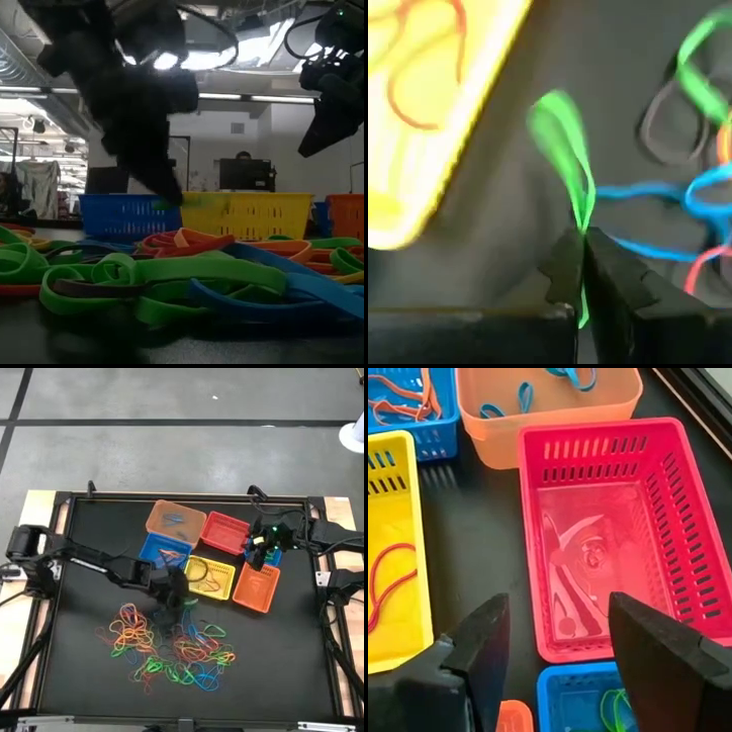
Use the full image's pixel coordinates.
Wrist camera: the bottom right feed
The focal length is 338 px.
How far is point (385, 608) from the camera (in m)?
0.235
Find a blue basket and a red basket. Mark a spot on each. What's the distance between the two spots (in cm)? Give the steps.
Blue basket: at (587, 697), depth: about 21.6 cm
Red basket: at (617, 533), depth: about 25.8 cm
Gap in the image plane: about 11.3 cm
Depth gap = 25.8 - 21.6 = 4.2 cm
Distance = sqrt(gap in the image plane^2 + depth gap^2) = sqrt(11.3^2 + 4.2^2) = 12.1 cm
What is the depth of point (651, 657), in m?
0.076
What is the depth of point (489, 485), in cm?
27.7
